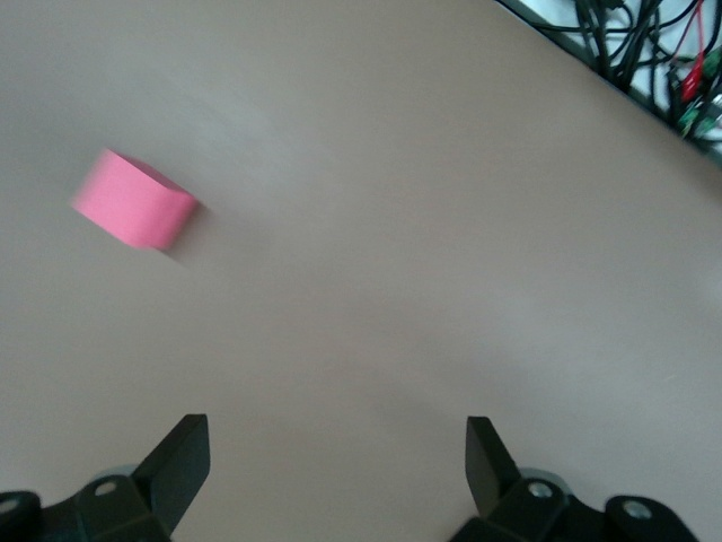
Measured from the camera, the spot at pixel 429,203 is 43.5 cm away.
Measured from the camera, the spot at pixel 431,212 is 43.6 cm away.
Measured from the camera, the spot at pixel 256,448 is 45.3 cm away.
Measured from the camera, the spot at pixel 422,337 is 44.6 cm away.
Measured from the camera, the spot at pixel 151,111 is 42.5 cm away.
Measured from the camera, the spot at pixel 436,278 is 44.1 cm away.
The spot at pixel 72,318 lies at roughly 44.0 cm from the camera.
